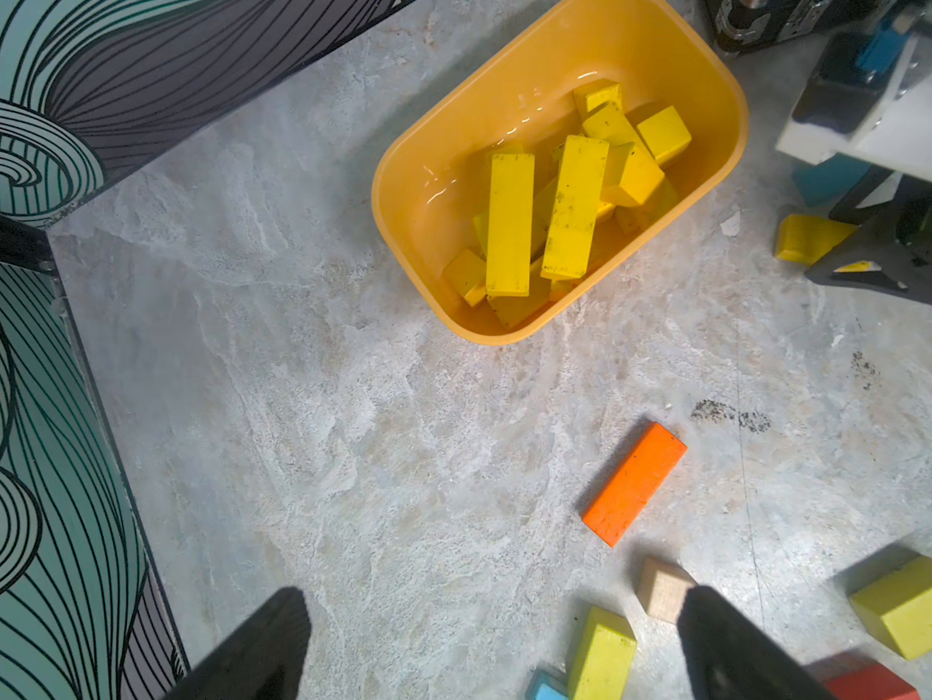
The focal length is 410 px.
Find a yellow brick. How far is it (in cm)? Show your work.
Location: (599, 674)
Opposite edges: (574, 659), (627, 675)
Apparent size = √((627 - 574)² + (675 - 659)²) = 55 px
True size ≈ 3.6 cm
Distance from the camera = focal length × true size / apparent size = 410 × 3.6 / 55 = 26.8 cm
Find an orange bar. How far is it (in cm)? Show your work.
Location: (659, 450)
Opposite edges: (596, 533), (671, 434)
Apparent size = √((671 - 596)² + (533 - 434)²) = 124 px
True size ≈ 8.7 cm
Distance from the camera = focal length × true size / apparent size = 410 × 8.7 / 124 = 28.8 cm
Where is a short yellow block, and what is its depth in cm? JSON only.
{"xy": [921, 604], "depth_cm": 25.8}
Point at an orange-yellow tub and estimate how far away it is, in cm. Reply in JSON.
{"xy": [631, 41], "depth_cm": 30.7}
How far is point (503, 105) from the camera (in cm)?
31.5
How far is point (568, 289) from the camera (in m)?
0.28
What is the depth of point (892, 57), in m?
0.20
